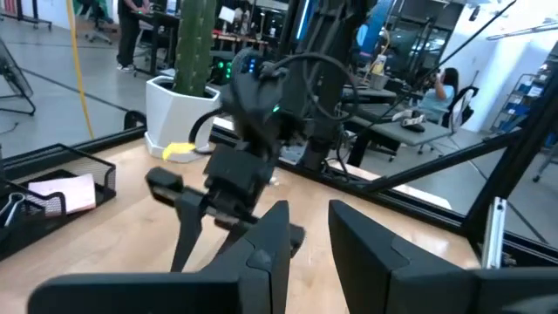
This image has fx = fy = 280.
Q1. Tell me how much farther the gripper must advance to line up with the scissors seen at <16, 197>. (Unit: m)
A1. 0.187 metres

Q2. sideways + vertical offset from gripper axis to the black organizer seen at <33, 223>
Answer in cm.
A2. 28.3 centimetres left / 11.5 centimetres down

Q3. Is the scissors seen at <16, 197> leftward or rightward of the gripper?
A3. left

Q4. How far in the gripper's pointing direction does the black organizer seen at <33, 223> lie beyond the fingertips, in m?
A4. 0.167 metres

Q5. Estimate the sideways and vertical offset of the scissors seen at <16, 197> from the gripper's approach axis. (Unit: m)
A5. 0.313 metres left / 0.094 metres down

